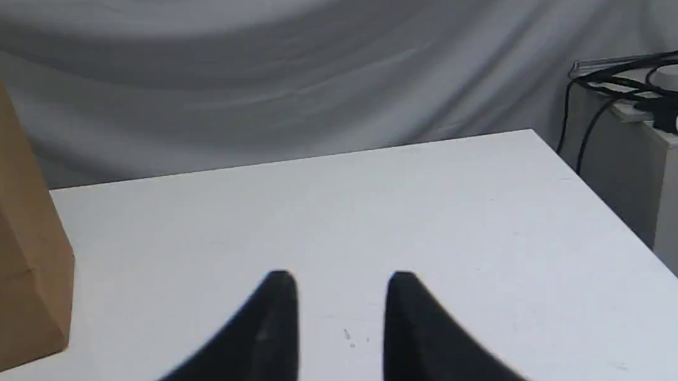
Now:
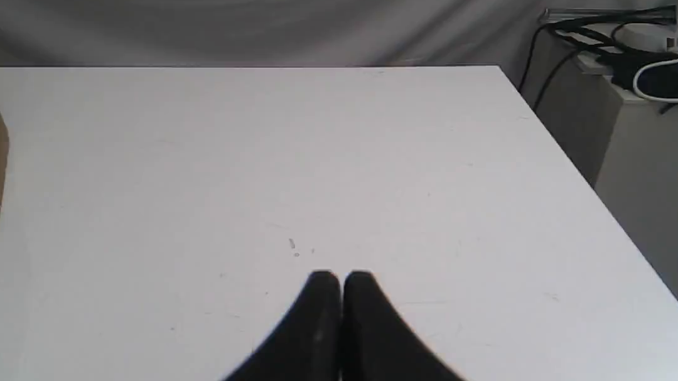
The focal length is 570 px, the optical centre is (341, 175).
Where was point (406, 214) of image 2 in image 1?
[457, 291]
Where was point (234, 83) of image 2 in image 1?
[277, 178]
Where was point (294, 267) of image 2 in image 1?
[351, 359]
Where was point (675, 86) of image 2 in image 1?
out of view
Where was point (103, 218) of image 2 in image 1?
[165, 326]
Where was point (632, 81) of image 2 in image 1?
[675, 123]
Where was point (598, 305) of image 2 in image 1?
[670, 370]
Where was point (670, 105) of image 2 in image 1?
out of view
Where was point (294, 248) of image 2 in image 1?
[349, 339]
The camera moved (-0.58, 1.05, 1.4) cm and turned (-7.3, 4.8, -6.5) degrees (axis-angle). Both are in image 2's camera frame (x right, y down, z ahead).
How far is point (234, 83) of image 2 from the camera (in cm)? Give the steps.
Match in image 1: (277, 178)
Lens distortion: small
Corrected for the turn = (277, 178) rotated by (7.3, -4.8, 6.5) degrees = (232, 94)
Disparity in y = 94 − 83 = 11 px
Pixels from centre = 94 − 175 = -81 px
Depth = (focal length × move down − pixels from centre × move ahead) / disparity = (570 × 1.05 − (-81) × 1.4) / 11 = (598.5 − (-113.4)) / 11 = 711.9 / 11 = 64.7 cm
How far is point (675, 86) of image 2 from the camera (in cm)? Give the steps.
Match in image 1: out of view, so can't triangulate
Estimated depth ≈ 105.5 cm
